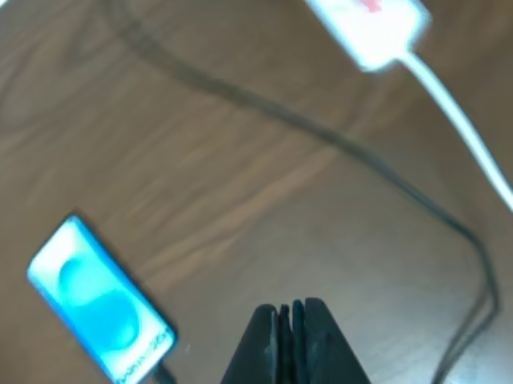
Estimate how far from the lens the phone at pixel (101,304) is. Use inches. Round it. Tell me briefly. About 19 in.
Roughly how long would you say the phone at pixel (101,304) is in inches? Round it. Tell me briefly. Maybe 6 in.
